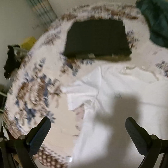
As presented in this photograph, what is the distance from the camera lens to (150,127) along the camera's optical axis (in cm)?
24.2

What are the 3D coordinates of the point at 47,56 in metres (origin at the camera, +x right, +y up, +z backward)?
(-0.258, 0.195, -0.576)

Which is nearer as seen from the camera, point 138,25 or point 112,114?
point 112,114

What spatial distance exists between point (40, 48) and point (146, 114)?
2.749ft

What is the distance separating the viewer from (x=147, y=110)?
27.9cm

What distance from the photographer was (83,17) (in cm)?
71.6

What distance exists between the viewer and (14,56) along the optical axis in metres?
1.016

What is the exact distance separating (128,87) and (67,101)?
0.270 meters

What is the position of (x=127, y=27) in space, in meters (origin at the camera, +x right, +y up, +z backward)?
(0.306, 0.409, -0.503)

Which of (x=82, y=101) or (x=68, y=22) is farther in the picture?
(x=68, y=22)

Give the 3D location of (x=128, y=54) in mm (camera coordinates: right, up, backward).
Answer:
(177, 124, -320)

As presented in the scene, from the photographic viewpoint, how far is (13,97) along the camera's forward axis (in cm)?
54.0

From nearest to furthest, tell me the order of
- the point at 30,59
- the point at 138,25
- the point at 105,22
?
1. the point at 105,22
2. the point at 138,25
3. the point at 30,59

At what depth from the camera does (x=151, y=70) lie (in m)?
0.346

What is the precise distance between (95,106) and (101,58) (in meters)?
0.239

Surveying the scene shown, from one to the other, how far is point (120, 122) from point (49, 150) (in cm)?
33.8

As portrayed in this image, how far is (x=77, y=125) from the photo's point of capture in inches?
13.08

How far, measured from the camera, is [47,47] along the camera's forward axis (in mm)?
630

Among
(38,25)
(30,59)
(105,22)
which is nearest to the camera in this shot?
(105,22)

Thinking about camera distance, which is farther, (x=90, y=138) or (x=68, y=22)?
(x=68, y=22)

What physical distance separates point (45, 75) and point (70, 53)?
21.1 cm

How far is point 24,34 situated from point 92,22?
5.205ft

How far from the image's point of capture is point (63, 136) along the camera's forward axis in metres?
0.327
